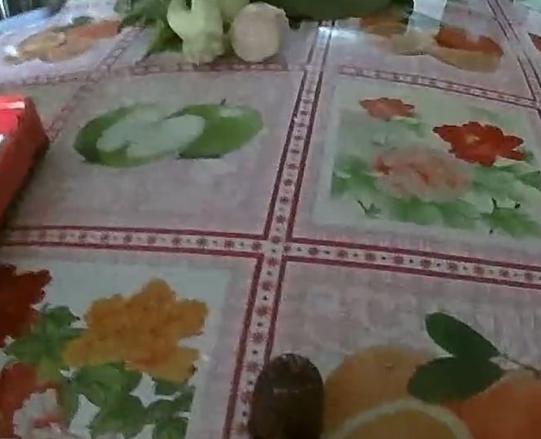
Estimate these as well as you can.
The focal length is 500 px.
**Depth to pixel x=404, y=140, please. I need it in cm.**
20.6 cm

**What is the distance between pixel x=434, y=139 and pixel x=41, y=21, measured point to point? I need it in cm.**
31.9 cm

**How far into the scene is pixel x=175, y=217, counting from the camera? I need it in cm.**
17.8 cm

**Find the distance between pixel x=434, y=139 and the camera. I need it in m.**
0.206 m

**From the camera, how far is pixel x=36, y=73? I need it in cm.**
28.1 cm

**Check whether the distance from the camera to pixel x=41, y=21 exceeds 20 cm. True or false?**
true

